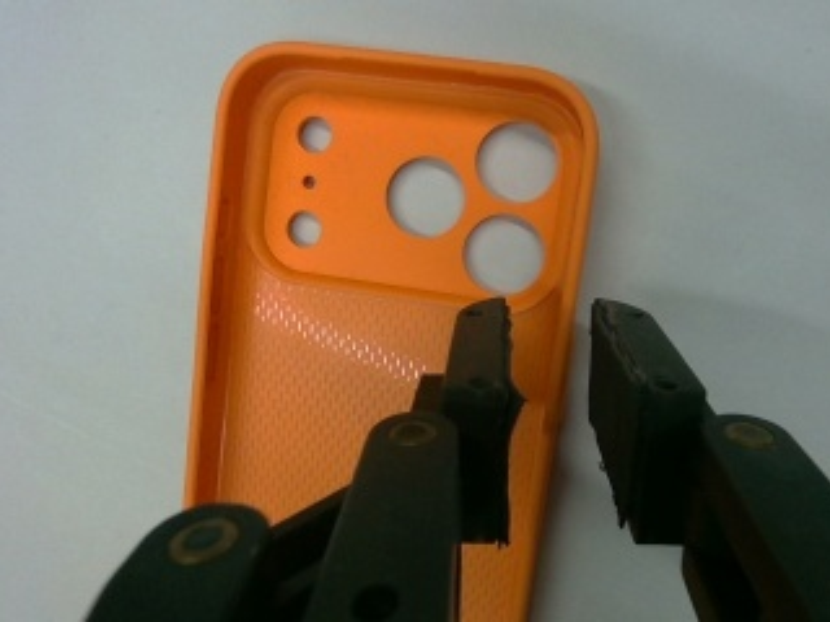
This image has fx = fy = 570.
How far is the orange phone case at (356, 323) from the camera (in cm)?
11.6
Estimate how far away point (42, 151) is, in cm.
12.7
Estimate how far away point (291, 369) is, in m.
0.12
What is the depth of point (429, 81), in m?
0.11
